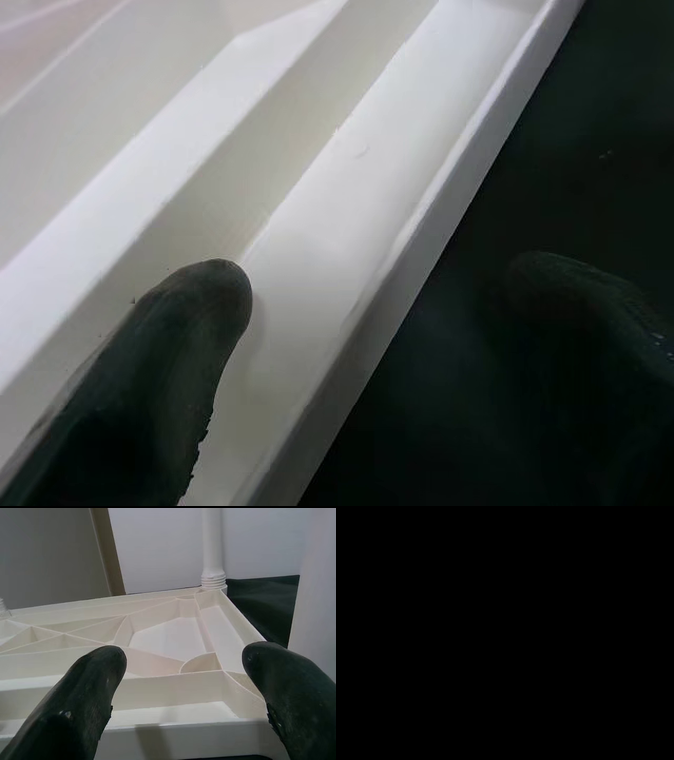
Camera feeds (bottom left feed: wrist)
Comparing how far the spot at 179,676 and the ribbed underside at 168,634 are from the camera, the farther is the ribbed underside at 168,634.
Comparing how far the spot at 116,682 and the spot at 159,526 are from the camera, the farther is the spot at 159,526.
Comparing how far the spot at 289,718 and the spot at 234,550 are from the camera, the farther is the spot at 234,550.
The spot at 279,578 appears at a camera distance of 461 mm.
